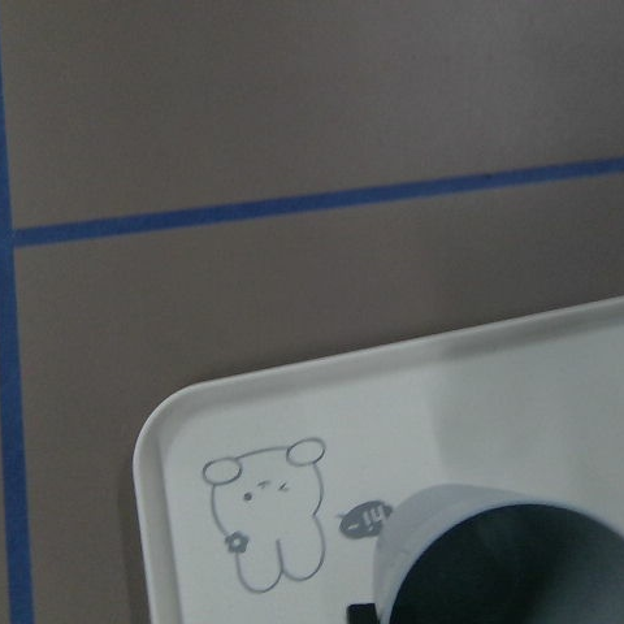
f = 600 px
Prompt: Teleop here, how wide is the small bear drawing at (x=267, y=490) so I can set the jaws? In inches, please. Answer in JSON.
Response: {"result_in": 1.9}

